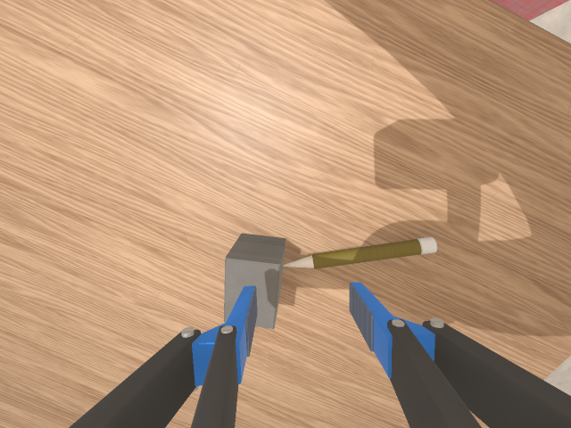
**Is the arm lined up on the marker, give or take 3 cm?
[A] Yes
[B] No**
[B] No

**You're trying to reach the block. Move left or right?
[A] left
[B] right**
[A] left

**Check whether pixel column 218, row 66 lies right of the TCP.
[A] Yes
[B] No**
[B] No

